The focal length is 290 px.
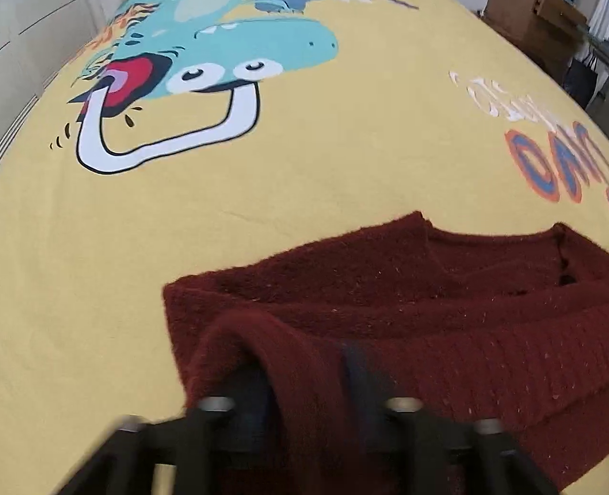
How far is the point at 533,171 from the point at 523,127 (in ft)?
0.314

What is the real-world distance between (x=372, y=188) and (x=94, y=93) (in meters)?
0.444

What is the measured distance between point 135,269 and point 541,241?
0.329m

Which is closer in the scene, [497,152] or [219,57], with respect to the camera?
[497,152]

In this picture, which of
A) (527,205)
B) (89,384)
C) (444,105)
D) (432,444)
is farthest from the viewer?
(444,105)

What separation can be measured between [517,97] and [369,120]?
0.313 meters

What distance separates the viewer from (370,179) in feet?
0.732

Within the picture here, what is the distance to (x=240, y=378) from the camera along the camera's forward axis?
9.1 cm

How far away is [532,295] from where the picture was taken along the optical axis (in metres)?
0.161

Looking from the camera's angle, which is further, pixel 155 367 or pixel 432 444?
pixel 155 367

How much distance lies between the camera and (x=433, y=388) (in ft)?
0.401

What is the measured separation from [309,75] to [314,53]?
0.077 m

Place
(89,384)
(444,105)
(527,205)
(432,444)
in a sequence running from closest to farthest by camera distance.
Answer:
(432,444) → (89,384) → (527,205) → (444,105)

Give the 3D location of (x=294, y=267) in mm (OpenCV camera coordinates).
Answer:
(-6, 12, 169)

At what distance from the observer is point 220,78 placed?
12.19 inches

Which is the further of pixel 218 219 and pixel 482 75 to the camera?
pixel 482 75

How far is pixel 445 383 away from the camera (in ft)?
0.408

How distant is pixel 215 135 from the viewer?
253 mm

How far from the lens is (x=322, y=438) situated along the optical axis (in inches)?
3.15

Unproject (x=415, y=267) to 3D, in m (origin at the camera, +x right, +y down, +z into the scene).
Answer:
(0.068, 0.012, 0.170)

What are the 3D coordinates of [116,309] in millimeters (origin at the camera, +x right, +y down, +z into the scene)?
(-131, 41, 170)

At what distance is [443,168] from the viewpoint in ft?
0.764

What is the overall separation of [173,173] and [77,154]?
0.161 m
